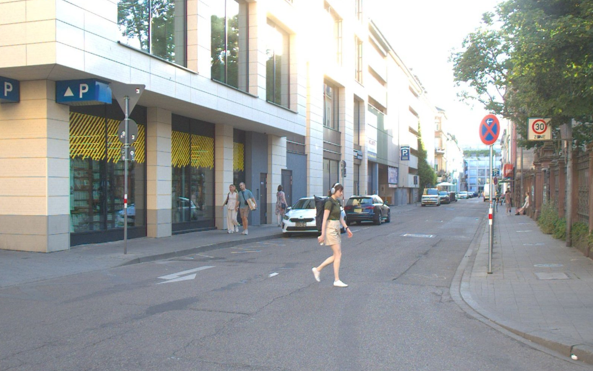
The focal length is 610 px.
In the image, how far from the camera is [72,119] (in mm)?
14832

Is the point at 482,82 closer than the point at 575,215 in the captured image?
No

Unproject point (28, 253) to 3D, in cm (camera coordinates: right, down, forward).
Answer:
(-621, 150, 1398)

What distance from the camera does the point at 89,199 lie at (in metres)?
35.2

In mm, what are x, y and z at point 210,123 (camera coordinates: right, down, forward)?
(-3107, -2126, 21785)

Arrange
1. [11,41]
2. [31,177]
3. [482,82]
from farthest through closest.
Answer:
1. [482,82]
2. [31,177]
3. [11,41]

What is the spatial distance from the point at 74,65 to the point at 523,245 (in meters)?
13.0

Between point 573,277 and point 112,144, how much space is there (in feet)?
38.8

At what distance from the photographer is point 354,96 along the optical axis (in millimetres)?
43697

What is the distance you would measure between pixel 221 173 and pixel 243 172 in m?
2.59

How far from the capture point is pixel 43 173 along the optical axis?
546 inches

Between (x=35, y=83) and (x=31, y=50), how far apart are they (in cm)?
153

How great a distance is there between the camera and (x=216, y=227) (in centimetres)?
2294

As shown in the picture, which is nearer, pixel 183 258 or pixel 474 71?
pixel 183 258

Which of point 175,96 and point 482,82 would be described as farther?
point 482,82

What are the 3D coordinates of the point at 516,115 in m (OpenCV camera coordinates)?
(14.88, -4.48, 41.37)

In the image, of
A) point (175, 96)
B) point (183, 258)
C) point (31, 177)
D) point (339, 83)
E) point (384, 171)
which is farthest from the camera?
point (384, 171)

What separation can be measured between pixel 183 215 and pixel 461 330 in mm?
19618

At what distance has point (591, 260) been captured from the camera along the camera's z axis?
1347 centimetres

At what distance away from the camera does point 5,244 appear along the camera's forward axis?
46.4ft

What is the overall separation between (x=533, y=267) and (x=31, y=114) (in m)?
11.6

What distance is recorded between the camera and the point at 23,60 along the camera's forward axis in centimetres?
1238

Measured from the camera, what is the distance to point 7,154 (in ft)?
46.6
